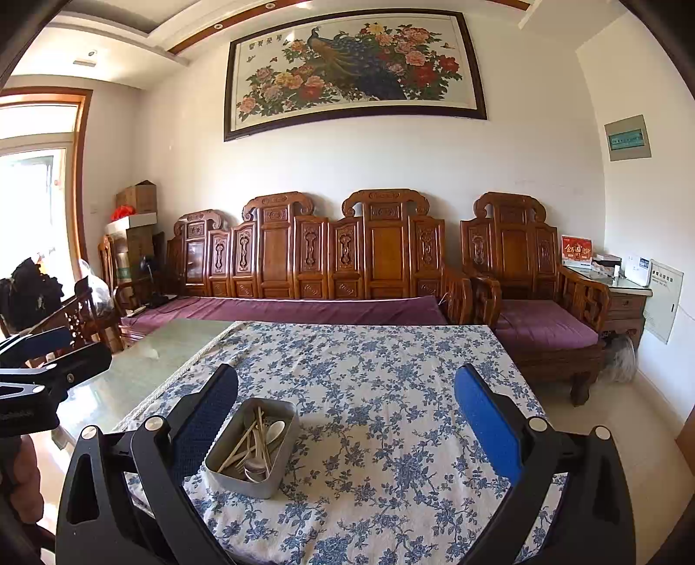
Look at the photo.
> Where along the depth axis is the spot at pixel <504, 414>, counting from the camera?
7.2 cm.
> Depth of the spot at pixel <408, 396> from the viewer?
56.7 cm.
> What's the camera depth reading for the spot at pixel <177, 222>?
179.1 cm.
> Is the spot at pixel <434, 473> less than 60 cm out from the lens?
Yes.
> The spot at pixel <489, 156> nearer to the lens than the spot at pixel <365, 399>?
No.
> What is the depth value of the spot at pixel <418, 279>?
150.4 cm.
